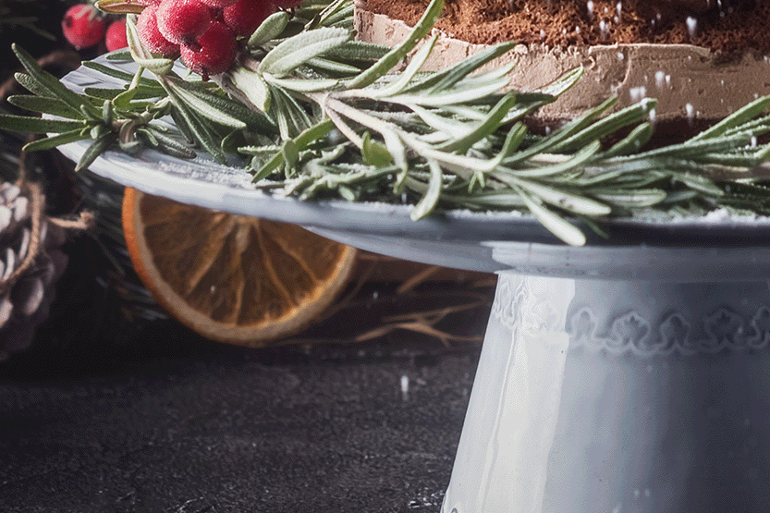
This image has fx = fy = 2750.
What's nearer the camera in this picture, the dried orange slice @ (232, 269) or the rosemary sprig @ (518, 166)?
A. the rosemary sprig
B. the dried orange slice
A. the rosemary sprig
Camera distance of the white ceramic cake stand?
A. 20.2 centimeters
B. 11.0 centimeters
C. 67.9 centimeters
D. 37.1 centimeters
C. 67.9 centimeters
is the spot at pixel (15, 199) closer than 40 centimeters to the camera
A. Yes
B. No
B. No
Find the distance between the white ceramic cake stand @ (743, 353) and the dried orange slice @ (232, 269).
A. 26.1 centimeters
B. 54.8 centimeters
A. 26.1 centimeters
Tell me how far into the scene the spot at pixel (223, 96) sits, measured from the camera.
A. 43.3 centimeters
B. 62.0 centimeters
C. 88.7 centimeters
B. 62.0 centimeters
